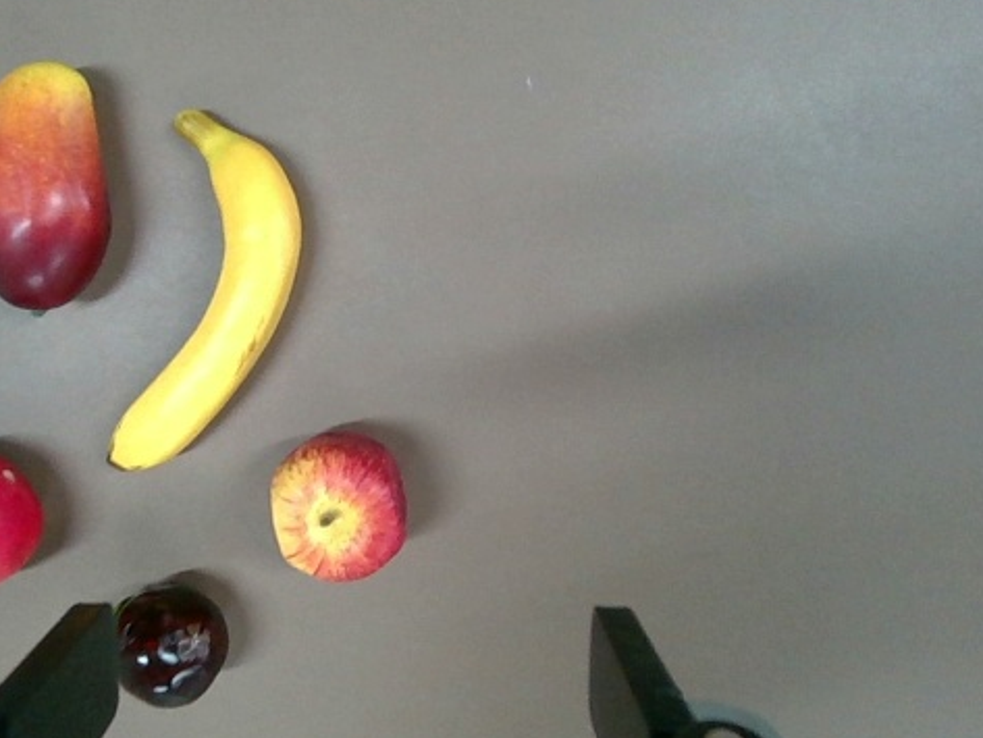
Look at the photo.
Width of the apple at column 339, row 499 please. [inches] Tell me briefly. The apple at column 339, row 499: about 2.5 in.
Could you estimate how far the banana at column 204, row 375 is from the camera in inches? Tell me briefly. The banana at column 204, row 375 sits about 15.8 in away.
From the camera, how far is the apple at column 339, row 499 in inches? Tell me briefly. 15.0 in from the camera.
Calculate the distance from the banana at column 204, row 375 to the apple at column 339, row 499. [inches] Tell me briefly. Just about 3.6 in.
